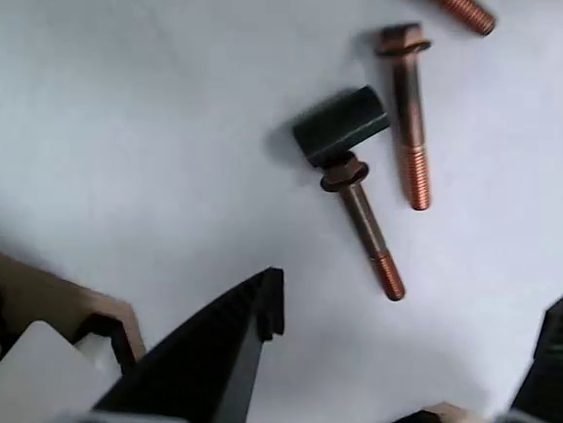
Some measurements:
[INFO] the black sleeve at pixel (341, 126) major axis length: 3.6 cm
